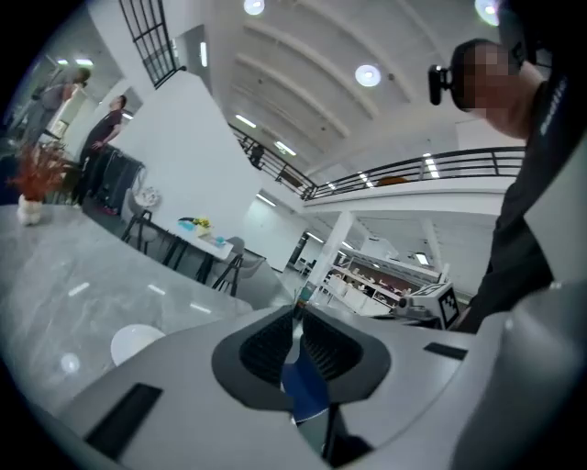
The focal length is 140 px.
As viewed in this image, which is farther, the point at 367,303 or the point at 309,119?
the point at 309,119

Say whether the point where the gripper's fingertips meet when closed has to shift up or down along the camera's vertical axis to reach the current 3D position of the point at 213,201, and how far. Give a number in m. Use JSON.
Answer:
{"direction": "up", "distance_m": 0.823}

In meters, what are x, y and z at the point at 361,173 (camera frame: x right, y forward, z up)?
(1.792, 3.330, 1.711)

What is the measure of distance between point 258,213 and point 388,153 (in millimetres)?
5334

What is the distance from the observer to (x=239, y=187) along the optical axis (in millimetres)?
2880

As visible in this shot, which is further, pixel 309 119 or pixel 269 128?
pixel 269 128

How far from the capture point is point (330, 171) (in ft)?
21.20

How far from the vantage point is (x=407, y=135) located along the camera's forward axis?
261.5 centimetres

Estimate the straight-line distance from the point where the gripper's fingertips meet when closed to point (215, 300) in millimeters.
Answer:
594

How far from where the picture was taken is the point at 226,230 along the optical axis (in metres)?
2.88

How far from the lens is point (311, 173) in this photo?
6.70 metres

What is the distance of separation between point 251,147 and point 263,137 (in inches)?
119.21

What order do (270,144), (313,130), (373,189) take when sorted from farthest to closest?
1. (270,144)
2. (313,130)
3. (373,189)

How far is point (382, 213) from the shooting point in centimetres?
220.0

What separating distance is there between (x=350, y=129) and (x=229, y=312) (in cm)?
652.1

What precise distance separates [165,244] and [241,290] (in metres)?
1.69

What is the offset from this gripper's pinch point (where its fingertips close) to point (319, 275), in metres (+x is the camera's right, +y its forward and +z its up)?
(0.481, 2.579, -0.714)

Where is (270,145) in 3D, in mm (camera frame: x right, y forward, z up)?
(-1321, 6484, 4868)

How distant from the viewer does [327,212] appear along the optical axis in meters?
3.56

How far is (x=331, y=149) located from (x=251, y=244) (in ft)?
18.13

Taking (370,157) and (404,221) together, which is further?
(370,157)

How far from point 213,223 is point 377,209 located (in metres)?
3.25

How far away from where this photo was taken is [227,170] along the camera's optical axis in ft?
8.83

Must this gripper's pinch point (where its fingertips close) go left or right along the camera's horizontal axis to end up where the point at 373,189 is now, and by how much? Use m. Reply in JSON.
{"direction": "right", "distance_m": 1.451}

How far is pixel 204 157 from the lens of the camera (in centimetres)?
242.6

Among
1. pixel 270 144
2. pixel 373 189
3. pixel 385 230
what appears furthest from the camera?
pixel 270 144

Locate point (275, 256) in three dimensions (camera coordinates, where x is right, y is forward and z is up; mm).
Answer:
(-846, 5934, -831)
